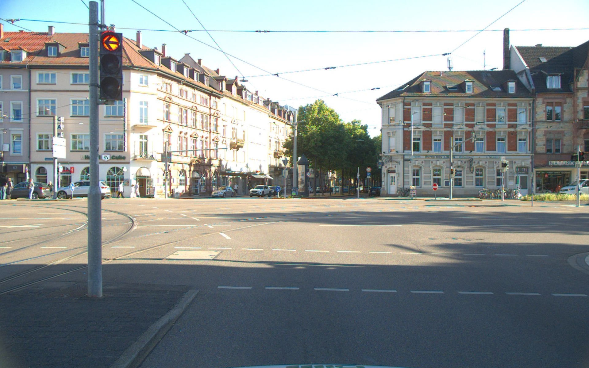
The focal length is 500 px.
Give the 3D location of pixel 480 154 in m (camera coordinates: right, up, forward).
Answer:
(21.15, 2.93, 57.94)

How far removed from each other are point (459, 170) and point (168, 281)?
182 feet

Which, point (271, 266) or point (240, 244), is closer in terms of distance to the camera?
point (271, 266)

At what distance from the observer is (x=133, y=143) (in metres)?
57.1

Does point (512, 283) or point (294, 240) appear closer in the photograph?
point (512, 283)

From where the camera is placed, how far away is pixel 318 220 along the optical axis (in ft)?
61.3

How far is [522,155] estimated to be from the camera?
57974 mm

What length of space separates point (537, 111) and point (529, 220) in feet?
144

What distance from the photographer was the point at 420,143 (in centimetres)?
5806

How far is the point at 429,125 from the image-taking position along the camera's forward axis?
190ft

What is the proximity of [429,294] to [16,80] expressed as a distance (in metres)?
62.2

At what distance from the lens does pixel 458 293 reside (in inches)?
277

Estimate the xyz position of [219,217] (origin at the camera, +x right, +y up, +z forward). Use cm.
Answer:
(-312, -138, 1939)

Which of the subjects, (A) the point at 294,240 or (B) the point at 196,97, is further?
(B) the point at 196,97

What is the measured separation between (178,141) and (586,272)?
59.6 metres

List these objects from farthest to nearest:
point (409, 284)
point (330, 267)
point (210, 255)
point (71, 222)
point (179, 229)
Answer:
point (71, 222) > point (179, 229) > point (210, 255) > point (330, 267) > point (409, 284)

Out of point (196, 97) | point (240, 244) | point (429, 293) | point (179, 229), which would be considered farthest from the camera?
point (196, 97)

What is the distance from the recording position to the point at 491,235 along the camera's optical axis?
14.4 meters

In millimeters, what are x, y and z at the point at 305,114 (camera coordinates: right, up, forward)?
(905, 8935, 69483)

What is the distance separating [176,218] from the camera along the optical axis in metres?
19.0

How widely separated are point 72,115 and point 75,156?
453 cm

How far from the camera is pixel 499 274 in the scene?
8.52 metres

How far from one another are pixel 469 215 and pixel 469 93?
39.6 metres
